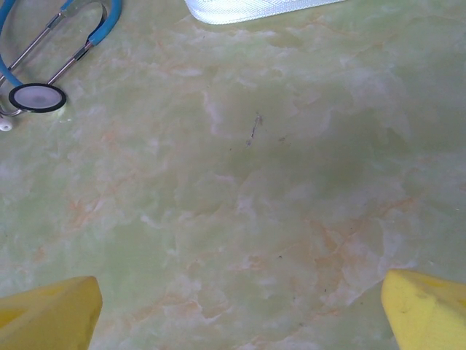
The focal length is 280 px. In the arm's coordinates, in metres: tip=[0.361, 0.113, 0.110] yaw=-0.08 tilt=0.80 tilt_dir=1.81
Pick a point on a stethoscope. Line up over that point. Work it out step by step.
Stethoscope: pixel (34, 98)
Spot straight below the gripper: (286, 276)
Offset right in the picture ≈ -0.225 m
Offset up in the picture ≈ 0.164 m
Picture right, in the arm's axes = (cos(yaw), sin(yaw)) = (cos(-0.08), sin(-0.08)) = (0.997, -0.080)
Picture up, in the arm's axes = (-sin(yaw), cos(yaw)) = (0.080, 0.997)
Move = offset right * picture right + offset up * picture up = -0.225 * (0.997, -0.080) + 0.164 * (0.080, 0.997) = (-0.211, 0.182) m
New position = tip + move = (0.361, 0.113) + (-0.211, 0.182) = (0.150, 0.295) m
Distance to move = sqrt((-0.211)^2 + 0.182^2) = 0.279 m
Already lined up (within 0.02 m)? 0.279 >= 0.02, so no
